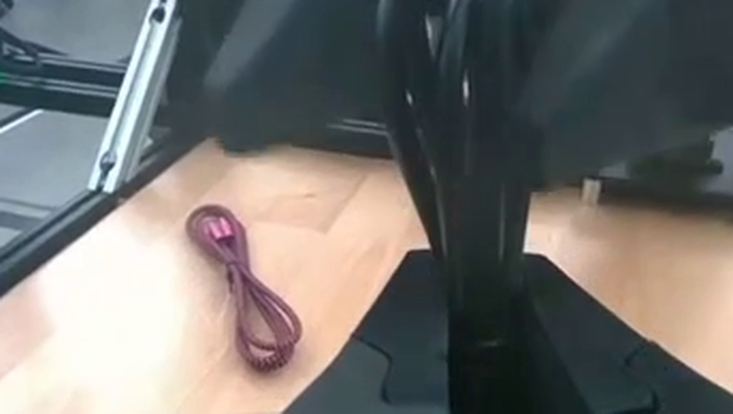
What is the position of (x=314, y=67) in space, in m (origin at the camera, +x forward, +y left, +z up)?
(0.104, 0.008, 0.021)

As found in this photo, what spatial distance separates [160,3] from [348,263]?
0.796 feet

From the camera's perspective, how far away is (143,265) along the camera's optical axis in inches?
15.52

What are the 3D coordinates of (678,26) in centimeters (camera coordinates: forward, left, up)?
(8.5, -4.0, 2.3)

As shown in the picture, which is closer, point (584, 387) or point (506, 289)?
point (584, 387)

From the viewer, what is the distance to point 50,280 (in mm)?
382

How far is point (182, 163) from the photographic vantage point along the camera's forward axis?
50.2 cm

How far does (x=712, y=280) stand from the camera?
37.9cm

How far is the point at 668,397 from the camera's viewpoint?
6.3 centimetres

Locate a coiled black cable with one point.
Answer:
(461, 56)

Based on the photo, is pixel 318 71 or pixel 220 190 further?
pixel 220 190

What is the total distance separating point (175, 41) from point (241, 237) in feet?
0.588

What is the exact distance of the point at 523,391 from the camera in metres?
0.081

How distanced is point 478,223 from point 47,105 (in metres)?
0.577

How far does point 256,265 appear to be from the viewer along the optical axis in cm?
39.4

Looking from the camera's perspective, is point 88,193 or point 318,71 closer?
point 318,71

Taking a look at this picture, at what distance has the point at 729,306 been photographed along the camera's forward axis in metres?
0.358

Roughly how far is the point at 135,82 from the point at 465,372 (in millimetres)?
446
